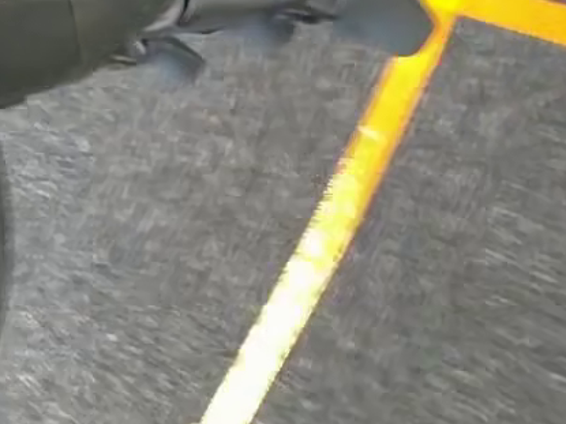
<question>Compute the depth of pixel (337, 338) in camera coordinates. Tell me briefly.</question>
<answer>Pixel (337, 338) sits about 675mm away.</answer>
<question>Say how far pixel (177, 289) is from pixel (108, 282). Tell me briefly.</question>
<answer>My estimate is 91mm.</answer>
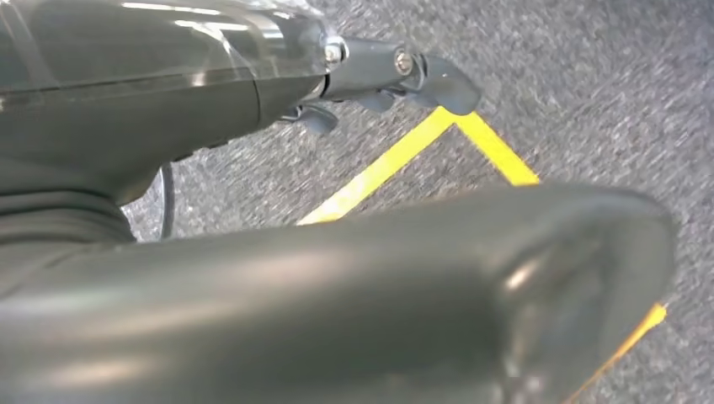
<question>Compute the depth of pixel (693, 326) in camera coordinates. Tell me briefly.</question>
<answer>Pixel (693, 326) sits about 712mm away.</answer>
<question>Say how far pixel (527, 109) is from pixel (651, 183). Tell me briefly.</question>
<answer>My estimate is 298mm.</answer>
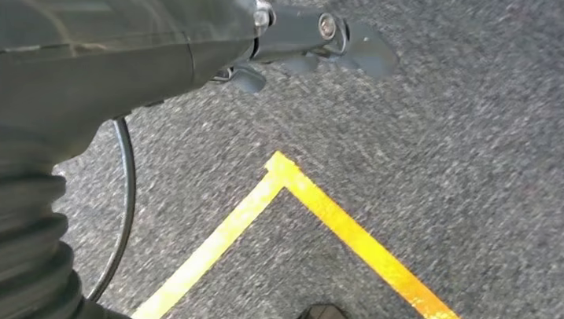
<question>Compute the depth of pixel (193, 110) in camera coordinates. Tell me briefly.</question>
<answer>Pixel (193, 110) sits about 756mm away.</answer>
<question>Say how far pixel (425, 174) is from pixel (193, 110). Tell me briefly.</question>
<answer>My estimate is 528mm.</answer>
